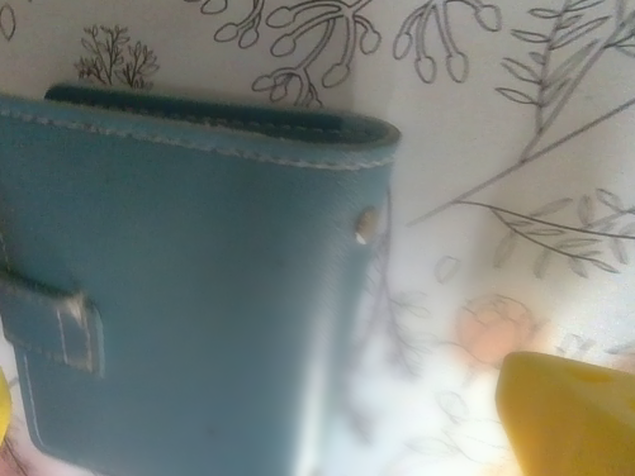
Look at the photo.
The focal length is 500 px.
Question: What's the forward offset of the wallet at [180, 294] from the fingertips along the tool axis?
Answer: 10 mm

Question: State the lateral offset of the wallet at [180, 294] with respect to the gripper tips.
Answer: left 14 mm

